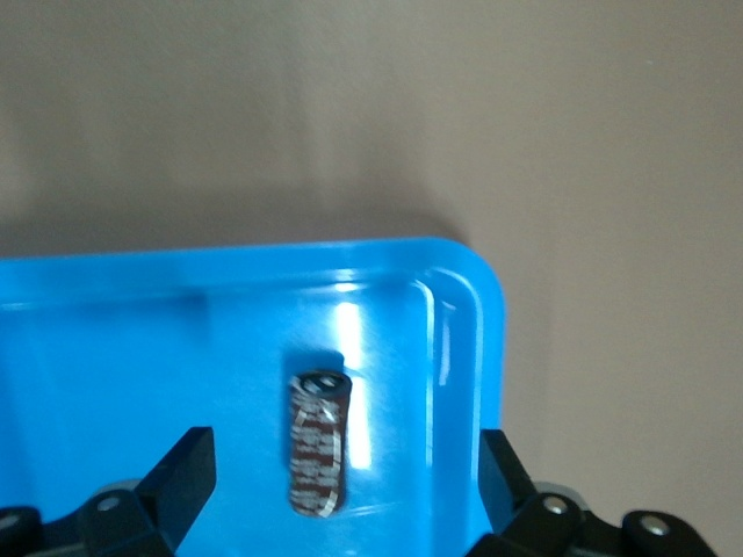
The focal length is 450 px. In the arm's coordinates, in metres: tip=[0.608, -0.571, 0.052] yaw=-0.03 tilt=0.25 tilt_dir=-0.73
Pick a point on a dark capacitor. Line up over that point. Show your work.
Dark capacitor: pixel (317, 441)
Going straight down, the gripper lands at: (337, 412)
Error right in the image ≈ -0.010 m
Error up in the image ≈ -0.013 m
Image right, in the arm's axes = (cos(yaw), sin(yaw)) = (cos(-0.03), sin(-0.03)) = (1.000, -0.030)
Image up, in the arm's axes = (-sin(yaw), cos(yaw)) = (0.030, 1.000)
Move = error right * image right + error up * image up = -0.010 * (1.000, -0.030) + (-0.013) * (0.030, 1.000) = (-0.010, -0.013) m
Target = tip + move = (0.608, -0.571) + (-0.010, -0.013) = (0.598, -0.584) m
Length of the move = sqrt((-0.010)^2 + (-0.013)^2) = 0.016 m
Lined up before moving (within 0.02 m)? 0.016 < 0.02, so yes
